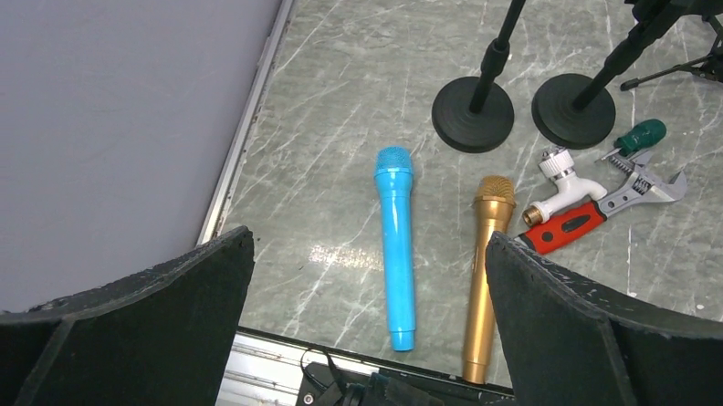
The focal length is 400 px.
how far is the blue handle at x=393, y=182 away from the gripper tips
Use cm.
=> 31.8 centimeters.
